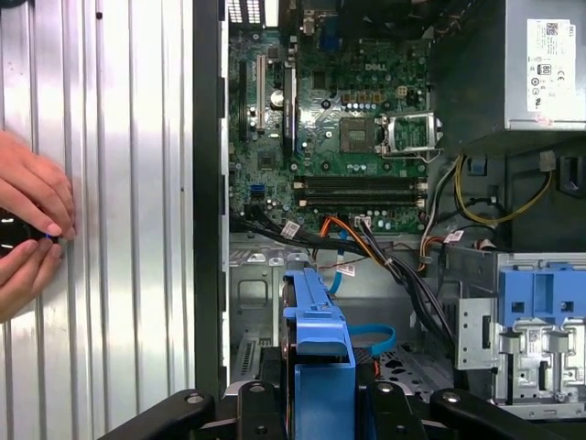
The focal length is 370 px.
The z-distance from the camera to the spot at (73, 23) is 0.443 m.
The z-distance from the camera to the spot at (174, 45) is 0.449 m.
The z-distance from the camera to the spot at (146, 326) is 0.453 m.
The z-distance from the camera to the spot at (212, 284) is 0.282 m.
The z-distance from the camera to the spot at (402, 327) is 0.467 m.
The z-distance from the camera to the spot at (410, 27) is 0.370 m.
